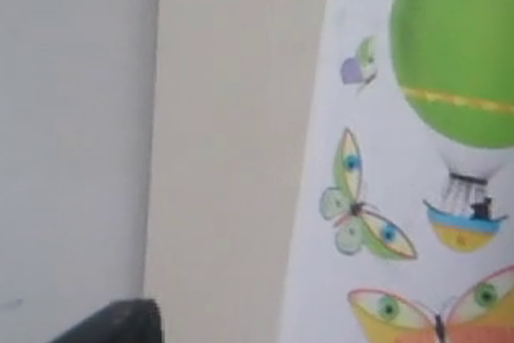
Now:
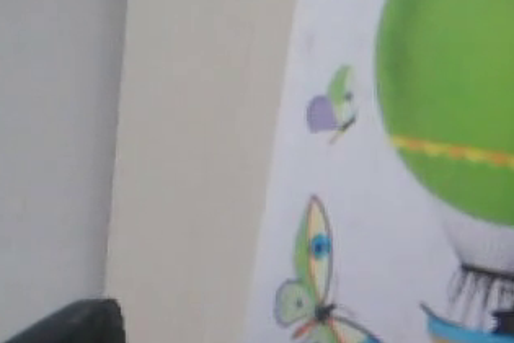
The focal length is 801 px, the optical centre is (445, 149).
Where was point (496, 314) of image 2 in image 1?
[473, 206]
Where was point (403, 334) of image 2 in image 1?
[412, 220]
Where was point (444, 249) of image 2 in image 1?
[439, 163]
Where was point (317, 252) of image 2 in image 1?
[350, 167]
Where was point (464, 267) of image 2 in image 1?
[452, 175]
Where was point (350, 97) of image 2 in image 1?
[372, 59]
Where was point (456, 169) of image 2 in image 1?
[446, 110]
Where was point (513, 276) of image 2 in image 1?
[484, 181]
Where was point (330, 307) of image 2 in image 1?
[360, 205]
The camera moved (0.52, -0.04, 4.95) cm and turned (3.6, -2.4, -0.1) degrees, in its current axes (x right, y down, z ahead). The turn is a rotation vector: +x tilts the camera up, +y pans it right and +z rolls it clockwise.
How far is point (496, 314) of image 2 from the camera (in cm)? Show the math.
Same point in image 1: (473, 206)
Lens distortion: small
With the camera's turn undone = (473, 206) rotated by (-3.6, 2.4, 0.1) degrees = (507, 257)
Parallax in y = 257 - 314 = -57 px
Pixels from centre = 257 - 149 = 108 px
Depth = (focal length × move down - pixels from centre × move ahead) / parallax = (801 × (-0.04) - 108 × 4.95) / (-57) = (-32.04 - 534.6) / (-57) = -566.64 / (-57) = 9.9 cm
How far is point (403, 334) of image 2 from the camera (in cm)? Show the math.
Same point in image 1: (412, 220)
Lens distortion: small
With the camera's turn undone = (412, 220) rotated by (-3.6, 2.4, 0.1) degrees = (445, 271)
Parallax in y = 271 - 334 = -63 px
Pixels from centre = 271 - 149 = 122 px
Depth = (focal length × move down - pixels from centre × move ahead) / parallax = (801 × (-0.04) - 122 × 4.95) / (-63) = (-32.04 - 603.9) / (-63) = -635.94 / (-63) = 10.1 cm
